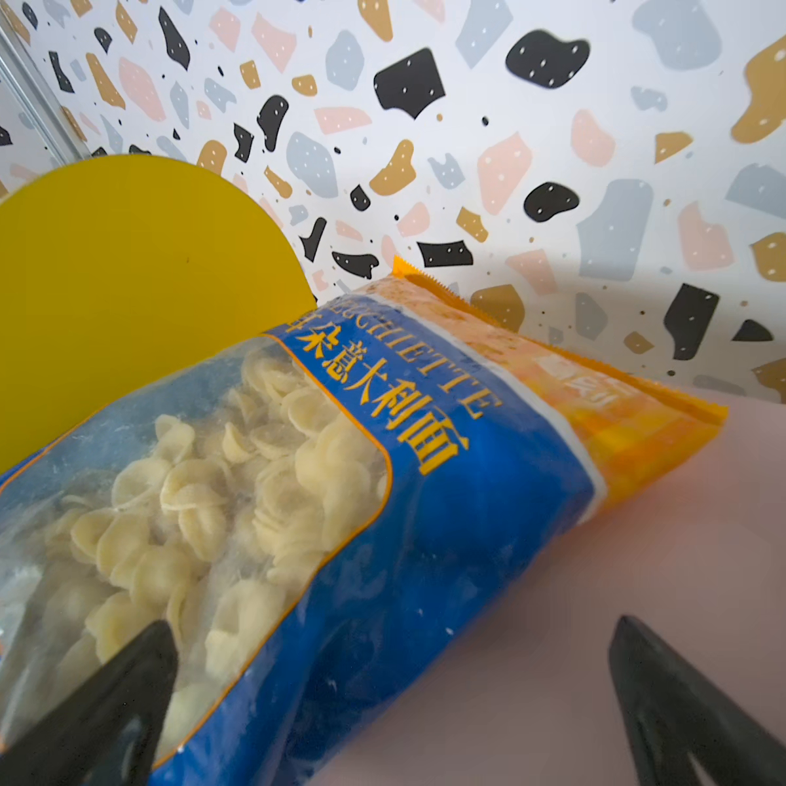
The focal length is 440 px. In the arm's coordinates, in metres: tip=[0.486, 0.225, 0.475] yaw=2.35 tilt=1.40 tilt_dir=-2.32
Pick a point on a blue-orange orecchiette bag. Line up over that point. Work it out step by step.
Blue-orange orecchiette bag: at (251, 518)
Spot straight below the gripper: (414, 690)
Offset right in the image: about -0.042 m
Offset up in the image: about 0.039 m
Image right, in the arm's axes = (cos(yaw), sin(yaw)) = (cos(2.35), sin(2.35)) = (-0.703, 0.711)
Image up, in the arm's axes = (-sin(yaw), cos(yaw)) = (-0.711, -0.703)
Move = offset right * image right + offset up * image up = -0.042 * (-0.703, 0.711) + 0.039 * (-0.711, -0.703) = (0.002, -0.057) m
New position = tip + move = (0.486, 0.225) + (0.002, -0.057) = (0.488, 0.168) m
Length of the move = sqrt(0.002^2 + (-0.057)^2) = 0.057 m
Lined up already (within 0.02 m)? 0.057 >= 0.02, so no
